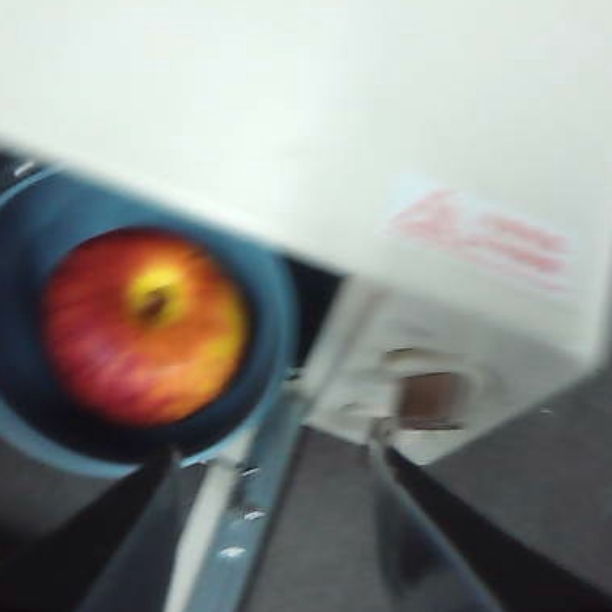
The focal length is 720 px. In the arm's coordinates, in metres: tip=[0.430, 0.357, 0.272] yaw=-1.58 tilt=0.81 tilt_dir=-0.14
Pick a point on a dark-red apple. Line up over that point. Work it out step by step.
Dark-red apple: at (144, 325)
Spot straight below the gripper: (215, 573)
Error right in the picture ≈ -0.034 m
Error up in the picture ≈ 0.069 m
Picture right, in the arm's axes = (cos(yaw), sin(yaw)) = (cos(-1.58), sin(-1.58)) = (-0.009, -1.000)
Picture up, in the arm's axes = (-sin(yaw), cos(yaw)) = (1.000, -0.009)
Move = error right × picture right + error up × picture up = -0.034 × (-0.009, -1.000) + 0.069 × (1.000, -0.009) = (0.069, 0.033) m
Goal = tip + move = (0.430, 0.357) + (0.069, 0.033) = (0.499, 0.390) m
Distance to move = √(0.069² + 0.033²) = 0.076 m
Already lined up (within 0.02 m)? 0.076 ≥ 0.02, so no
